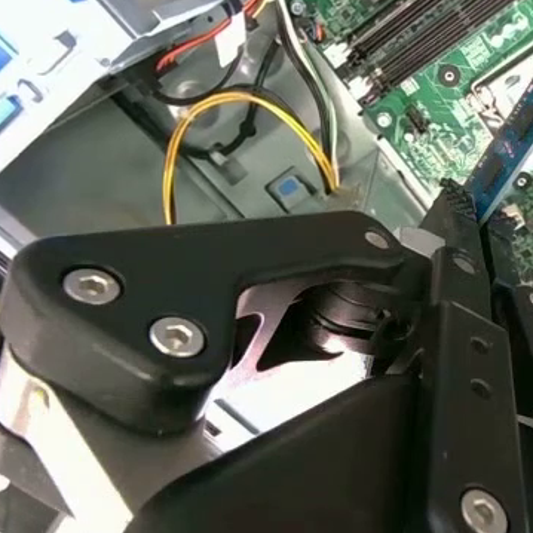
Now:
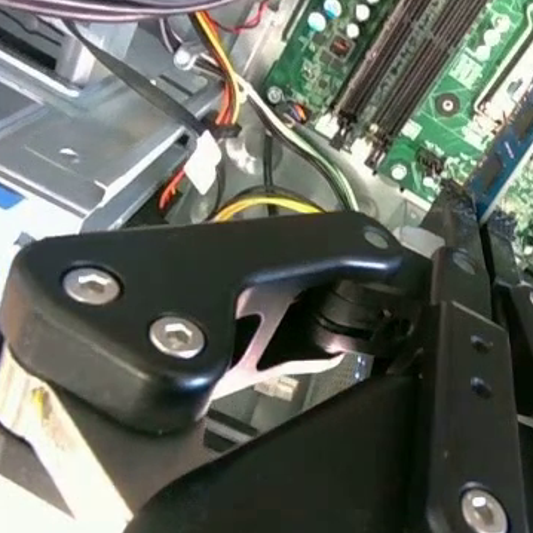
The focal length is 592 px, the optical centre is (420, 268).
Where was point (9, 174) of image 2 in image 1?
out of view
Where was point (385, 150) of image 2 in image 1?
[381, 96]
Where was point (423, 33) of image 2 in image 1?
[452, 4]
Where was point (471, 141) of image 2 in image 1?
[457, 116]
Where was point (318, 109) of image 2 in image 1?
[333, 35]
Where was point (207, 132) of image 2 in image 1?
[241, 13]
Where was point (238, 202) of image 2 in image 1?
[231, 93]
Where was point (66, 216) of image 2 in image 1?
[117, 31]
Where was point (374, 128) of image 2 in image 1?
[378, 72]
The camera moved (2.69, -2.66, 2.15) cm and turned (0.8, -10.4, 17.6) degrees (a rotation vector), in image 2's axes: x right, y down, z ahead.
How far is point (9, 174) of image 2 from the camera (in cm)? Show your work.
Same point in image 1: out of view, so can't triangulate
Depth by eye ≈ 16.0 cm
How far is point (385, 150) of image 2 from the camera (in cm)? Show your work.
Same point in image 1: (381, 96)
Lens distortion: small
Corrected for the turn = (381, 96) rotated by (-0.8, 10.4, -17.6) degrees = (438, 109)
Disparity in x = 438 − 385 = 53 px
Pixels from centre = 438 − 420 = 18 px
Depth = (focal length × move right − pixels from centre × move ahead) / disparity = (592 × 2.69 − 18 × 2.15) / 53 = (1592.48 − 38.7) / 53 = 1553.78 / 53 = 29.3 cm
